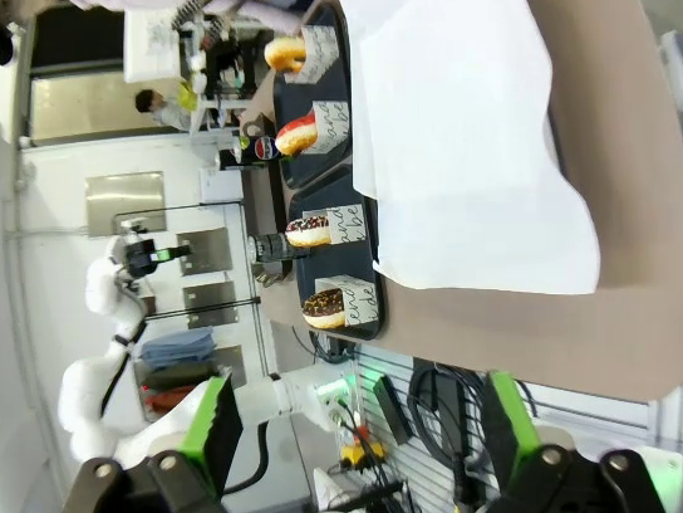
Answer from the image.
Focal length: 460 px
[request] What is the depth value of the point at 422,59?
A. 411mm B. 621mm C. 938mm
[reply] A
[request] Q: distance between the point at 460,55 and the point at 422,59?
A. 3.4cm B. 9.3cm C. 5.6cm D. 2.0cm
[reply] C
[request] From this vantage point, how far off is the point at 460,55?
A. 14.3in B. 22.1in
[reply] A
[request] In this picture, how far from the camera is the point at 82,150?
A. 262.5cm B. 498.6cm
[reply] A
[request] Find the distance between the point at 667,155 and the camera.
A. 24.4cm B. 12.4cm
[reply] A
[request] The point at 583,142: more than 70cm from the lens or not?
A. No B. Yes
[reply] A
